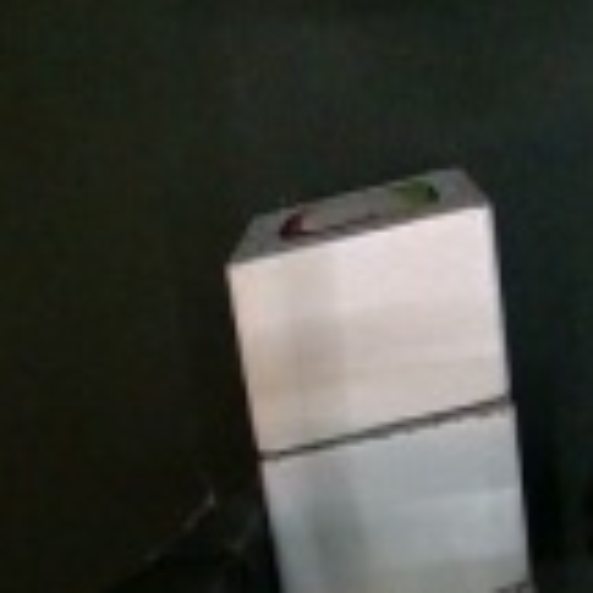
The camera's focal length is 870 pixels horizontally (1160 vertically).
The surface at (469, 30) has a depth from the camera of 15.9 centimetres.
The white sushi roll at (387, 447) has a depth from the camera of 12.8 centimetres.
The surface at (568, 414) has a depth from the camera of 16.3 centimetres.
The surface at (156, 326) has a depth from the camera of 16.7 centimetres.
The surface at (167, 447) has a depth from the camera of 16.9 centimetres.
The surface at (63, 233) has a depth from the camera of 16.6 centimetres.
